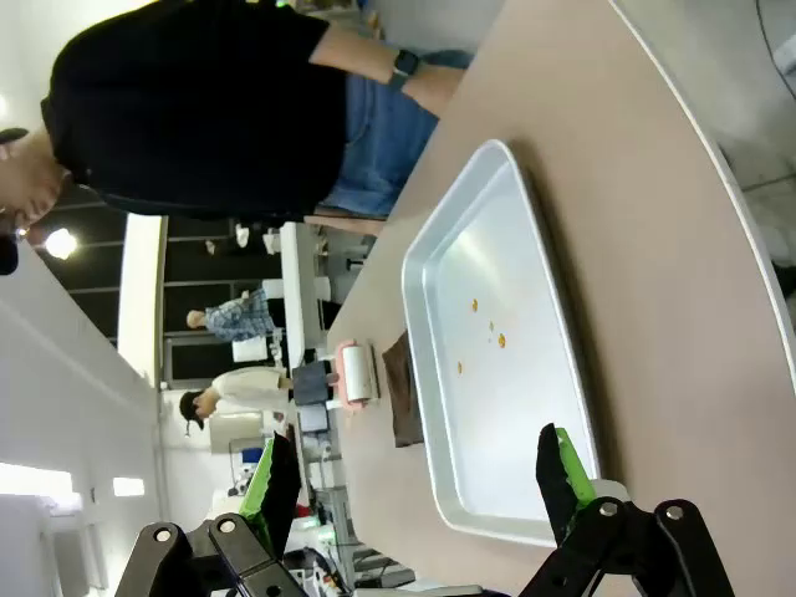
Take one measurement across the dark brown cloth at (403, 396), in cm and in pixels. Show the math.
Physical size ≈ 16.2 cm
Edges: (395, 342), (410, 444)
Size in pixels = sqrt((410 - 395)^2 + (444 - 342)^2) = 103 px
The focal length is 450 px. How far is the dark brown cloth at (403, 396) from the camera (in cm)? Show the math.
Distance from the camera = focal length * physical size / size in pixels = 450 * 16.2 / 103 = 70.8 cm
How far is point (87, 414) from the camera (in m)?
2.889
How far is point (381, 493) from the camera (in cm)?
87.9
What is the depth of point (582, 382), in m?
0.301
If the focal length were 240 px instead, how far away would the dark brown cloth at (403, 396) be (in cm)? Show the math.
Distance from the camera = focal length * physical size / size in pixels = 240 * 16.2 / 103 = 37.7 cm
